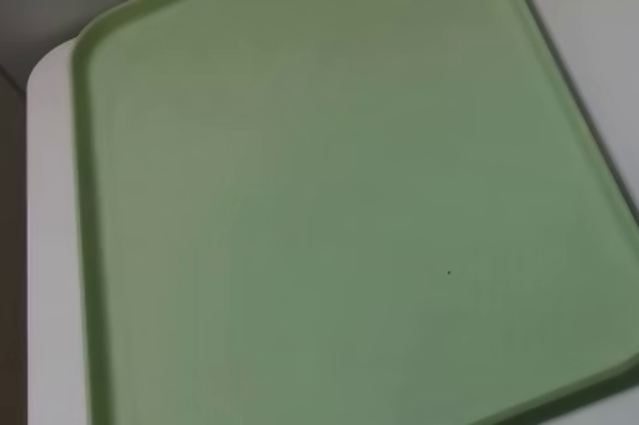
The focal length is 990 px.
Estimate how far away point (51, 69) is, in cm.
63.5
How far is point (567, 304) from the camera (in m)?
0.424
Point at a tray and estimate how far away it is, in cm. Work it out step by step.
Position in the image: (345, 228)
Endpoints: (83, 308), (578, 110)
Apparent size = √((578 − 83)² + (308 − 110)²) = 533 px
Actual size ≈ 26.6 cm
Depth = focal length × actual size / apparent size = 990 × 26.6 / 533 = 49.4 cm
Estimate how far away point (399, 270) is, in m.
0.462
